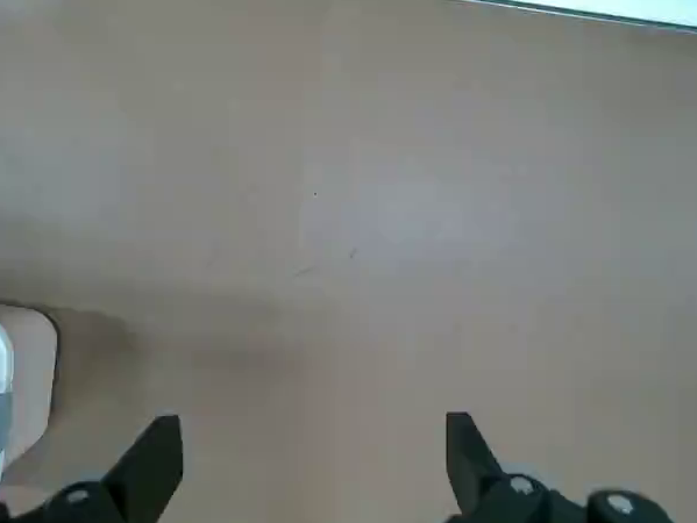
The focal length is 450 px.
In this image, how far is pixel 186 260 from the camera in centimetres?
62.3

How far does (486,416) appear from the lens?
651 millimetres

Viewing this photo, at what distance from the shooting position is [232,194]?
62.3 centimetres

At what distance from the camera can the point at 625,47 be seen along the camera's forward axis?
642mm

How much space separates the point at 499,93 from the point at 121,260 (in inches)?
22.83

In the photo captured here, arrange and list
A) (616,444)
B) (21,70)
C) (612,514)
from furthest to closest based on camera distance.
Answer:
1. (616,444)
2. (21,70)
3. (612,514)

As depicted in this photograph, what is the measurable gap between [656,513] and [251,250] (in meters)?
0.576

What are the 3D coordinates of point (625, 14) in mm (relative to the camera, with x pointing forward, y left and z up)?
(638, -392, 351)

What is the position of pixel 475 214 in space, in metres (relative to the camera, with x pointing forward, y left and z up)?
(0.640, -0.179, 0.067)

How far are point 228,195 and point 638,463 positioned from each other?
710 mm

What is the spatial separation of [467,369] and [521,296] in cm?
13.0

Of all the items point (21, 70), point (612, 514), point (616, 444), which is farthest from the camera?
point (616, 444)

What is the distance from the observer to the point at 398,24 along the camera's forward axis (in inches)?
24.64

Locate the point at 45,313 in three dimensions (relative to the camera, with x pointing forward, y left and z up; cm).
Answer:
(61.6, 42.0, -7.2)

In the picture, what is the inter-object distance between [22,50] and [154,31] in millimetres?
179

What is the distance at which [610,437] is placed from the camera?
2.169 feet

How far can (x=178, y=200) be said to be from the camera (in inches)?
24.40

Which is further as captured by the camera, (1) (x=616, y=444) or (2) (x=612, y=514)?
(1) (x=616, y=444)

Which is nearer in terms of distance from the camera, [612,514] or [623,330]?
[612,514]

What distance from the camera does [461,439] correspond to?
0.398 ft

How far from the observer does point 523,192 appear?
0.642m

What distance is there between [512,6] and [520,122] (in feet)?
0.538

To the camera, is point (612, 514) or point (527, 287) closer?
point (612, 514)
